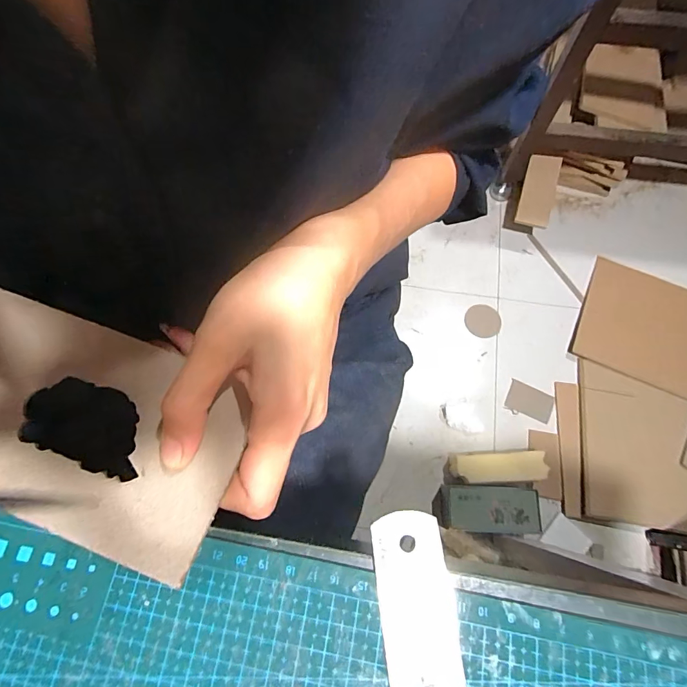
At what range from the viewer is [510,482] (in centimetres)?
86.0

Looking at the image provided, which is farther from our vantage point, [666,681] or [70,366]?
[70,366]

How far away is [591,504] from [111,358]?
0.983 metres

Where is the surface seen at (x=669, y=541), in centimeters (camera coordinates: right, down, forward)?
(67.1, 40.8, 81.3)

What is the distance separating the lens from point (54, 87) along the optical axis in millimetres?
203

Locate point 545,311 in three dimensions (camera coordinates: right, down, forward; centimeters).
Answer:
(53.1, -8.4, 103.9)

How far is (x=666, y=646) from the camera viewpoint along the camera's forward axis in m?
0.150

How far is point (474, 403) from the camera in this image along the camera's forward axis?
0.950 metres

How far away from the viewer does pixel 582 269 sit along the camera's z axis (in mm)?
1091

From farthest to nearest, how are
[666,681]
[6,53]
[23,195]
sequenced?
[23,195]
[6,53]
[666,681]

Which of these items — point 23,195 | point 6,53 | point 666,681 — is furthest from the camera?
point 23,195

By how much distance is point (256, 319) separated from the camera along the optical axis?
17.5 centimetres

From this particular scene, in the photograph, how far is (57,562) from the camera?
16.4cm

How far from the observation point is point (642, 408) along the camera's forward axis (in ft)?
3.023

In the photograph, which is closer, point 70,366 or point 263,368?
point 263,368

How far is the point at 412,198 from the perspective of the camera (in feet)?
0.878

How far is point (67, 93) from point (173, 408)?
0.178 meters

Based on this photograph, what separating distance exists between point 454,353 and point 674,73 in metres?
1.296

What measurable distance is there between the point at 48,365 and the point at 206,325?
0.088m

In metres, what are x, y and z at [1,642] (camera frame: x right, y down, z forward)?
(-0.134, 0.117, 0.155)

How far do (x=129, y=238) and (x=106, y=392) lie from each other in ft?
0.348

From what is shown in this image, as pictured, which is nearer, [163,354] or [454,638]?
[454,638]

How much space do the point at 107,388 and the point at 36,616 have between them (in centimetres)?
9.4
